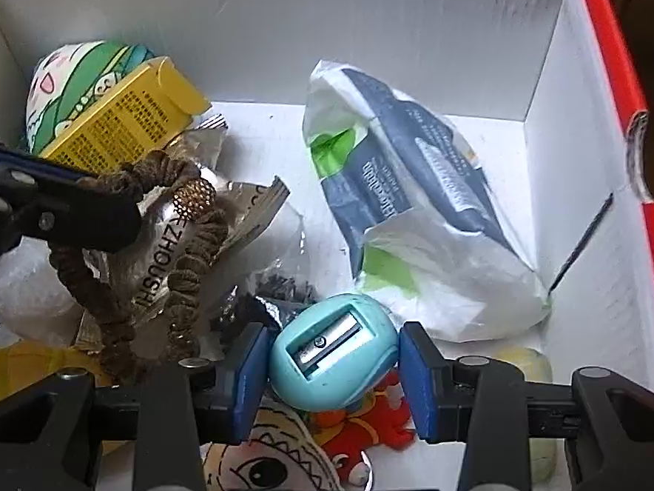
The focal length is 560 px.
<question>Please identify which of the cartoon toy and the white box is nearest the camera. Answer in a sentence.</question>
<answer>Between the cartoon toy and the white box, the one closer to the camera is the cartoon toy.</answer>
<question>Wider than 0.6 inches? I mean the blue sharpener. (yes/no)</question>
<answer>yes</answer>
